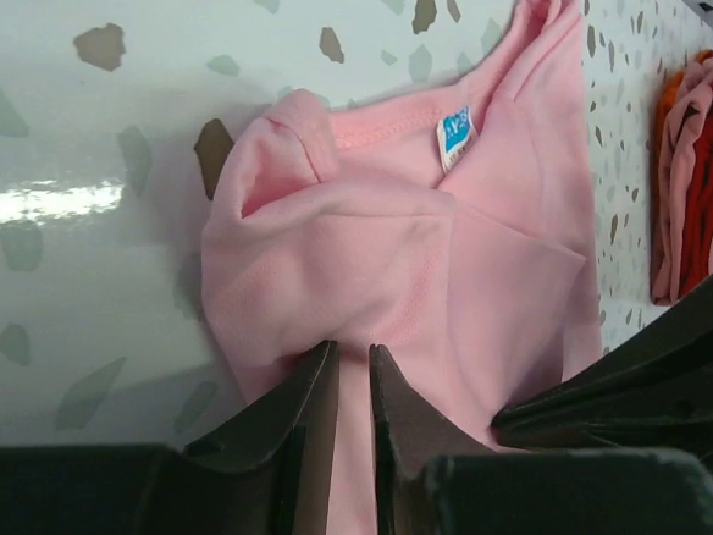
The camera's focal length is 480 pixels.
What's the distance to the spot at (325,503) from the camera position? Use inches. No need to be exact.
Roughly 5 in from the viewpoint.

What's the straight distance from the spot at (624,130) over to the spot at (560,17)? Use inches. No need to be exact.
Straight line: 7 in.

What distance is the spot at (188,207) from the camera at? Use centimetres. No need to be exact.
I'd estimate 12 cm.

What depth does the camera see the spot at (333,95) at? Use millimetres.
Roughly 148 mm.

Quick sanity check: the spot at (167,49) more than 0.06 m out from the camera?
Yes.

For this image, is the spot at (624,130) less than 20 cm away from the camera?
No.

